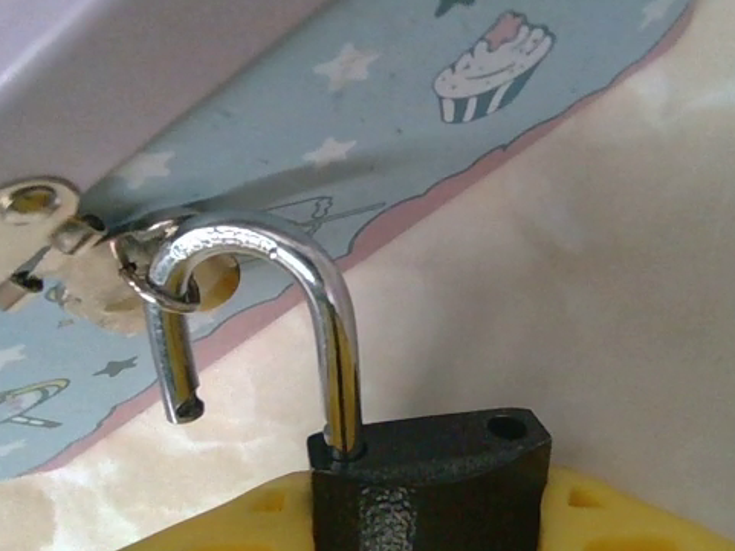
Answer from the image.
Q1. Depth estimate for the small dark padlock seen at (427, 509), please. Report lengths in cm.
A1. It's about 7.4 cm away.

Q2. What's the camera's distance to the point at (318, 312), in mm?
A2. That's 77 mm.

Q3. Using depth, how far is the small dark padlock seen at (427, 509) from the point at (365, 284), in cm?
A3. approx 4.7 cm

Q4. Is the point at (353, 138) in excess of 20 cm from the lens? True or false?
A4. false

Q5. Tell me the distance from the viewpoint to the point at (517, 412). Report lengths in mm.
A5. About 88 mm.

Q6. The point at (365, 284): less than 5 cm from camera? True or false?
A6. false

